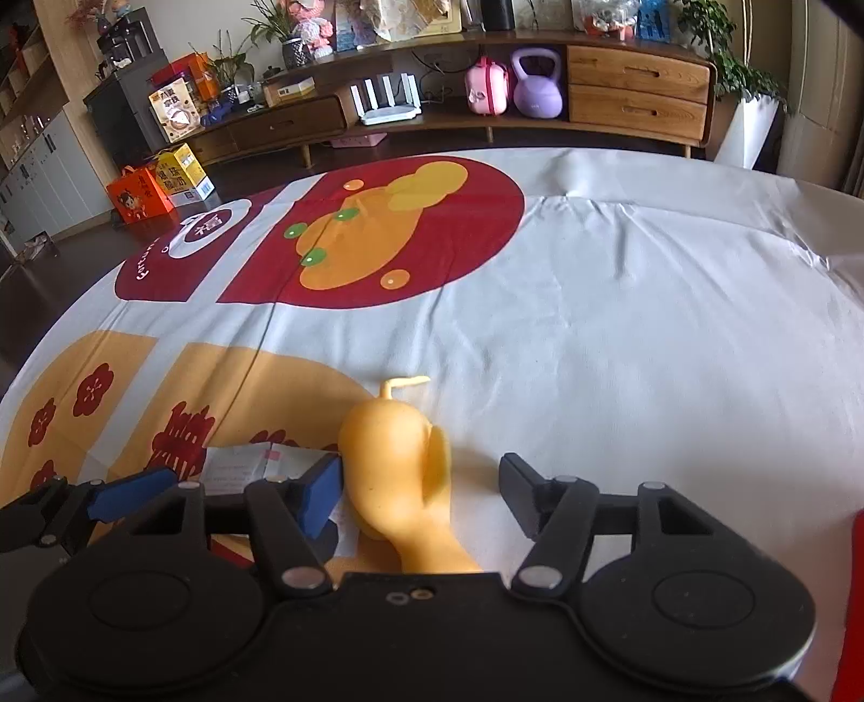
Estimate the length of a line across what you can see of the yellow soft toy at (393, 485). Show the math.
True span ~ 3.9 cm
Edges: (346, 497), (451, 471)
Apparent span = sqrt((451 - 346)**2 + (497 - 471)**2) = 108 px
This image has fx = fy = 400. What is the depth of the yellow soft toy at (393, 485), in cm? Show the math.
Depth = focal length * true span / apparent span = 400 * 3.9 / 108 = 14.4 cm
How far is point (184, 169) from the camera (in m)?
1.484
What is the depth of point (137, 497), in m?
0.150
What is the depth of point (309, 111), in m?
1.296
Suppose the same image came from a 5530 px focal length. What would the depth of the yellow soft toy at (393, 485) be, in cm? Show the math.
Depth = focal length * true span / apparent span = 5530 * 3.9 / 108 = 199.7 cm
